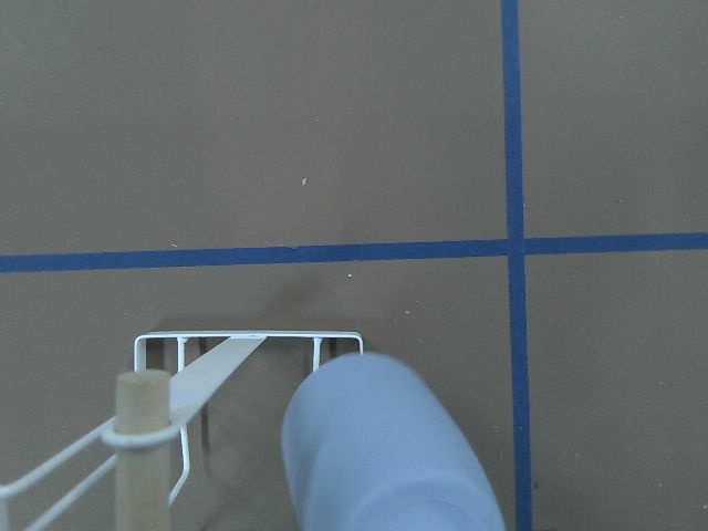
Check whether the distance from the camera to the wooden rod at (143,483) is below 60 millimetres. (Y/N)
N.
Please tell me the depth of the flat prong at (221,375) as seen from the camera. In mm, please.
201
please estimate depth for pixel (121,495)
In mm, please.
137
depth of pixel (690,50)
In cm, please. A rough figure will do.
31
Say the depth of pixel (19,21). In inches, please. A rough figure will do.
12
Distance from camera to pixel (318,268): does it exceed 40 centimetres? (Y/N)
N.
